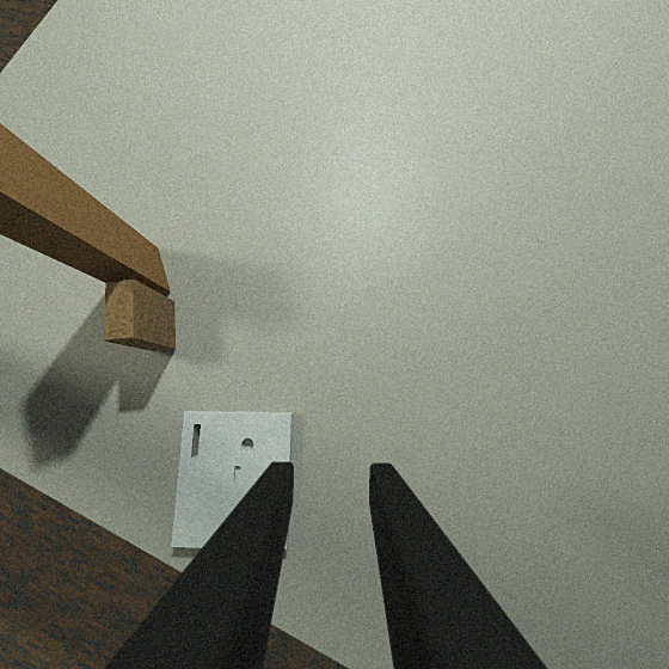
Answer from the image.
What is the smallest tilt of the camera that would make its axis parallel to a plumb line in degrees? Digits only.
10
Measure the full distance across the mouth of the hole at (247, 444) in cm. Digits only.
1
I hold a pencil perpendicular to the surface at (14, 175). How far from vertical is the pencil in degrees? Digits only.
90
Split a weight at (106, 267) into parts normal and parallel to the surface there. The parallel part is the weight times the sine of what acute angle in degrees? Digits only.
90
